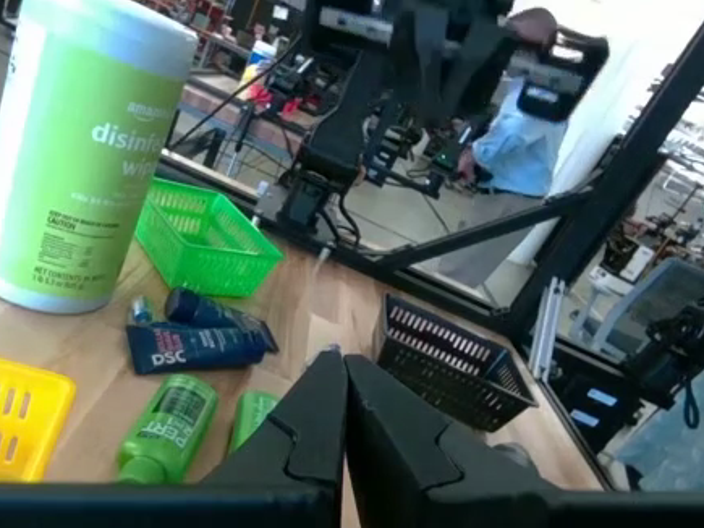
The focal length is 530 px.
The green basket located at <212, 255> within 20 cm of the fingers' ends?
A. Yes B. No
B.
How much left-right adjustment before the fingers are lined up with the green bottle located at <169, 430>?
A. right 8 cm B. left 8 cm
B.
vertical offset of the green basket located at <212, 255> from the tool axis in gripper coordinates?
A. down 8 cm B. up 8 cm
A.
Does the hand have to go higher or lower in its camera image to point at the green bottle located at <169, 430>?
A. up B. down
B.
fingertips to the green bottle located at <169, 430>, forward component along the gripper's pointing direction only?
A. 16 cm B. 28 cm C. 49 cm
A.
